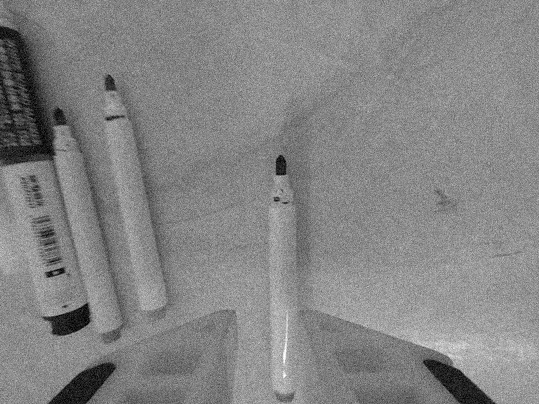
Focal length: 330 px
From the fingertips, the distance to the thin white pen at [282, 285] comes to 1.0 inches.
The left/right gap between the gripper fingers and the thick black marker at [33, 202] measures 3.1 inches left.
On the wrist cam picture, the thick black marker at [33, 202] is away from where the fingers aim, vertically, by 0.9 inches up.
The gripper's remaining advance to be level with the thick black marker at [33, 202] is 1.3 inches.
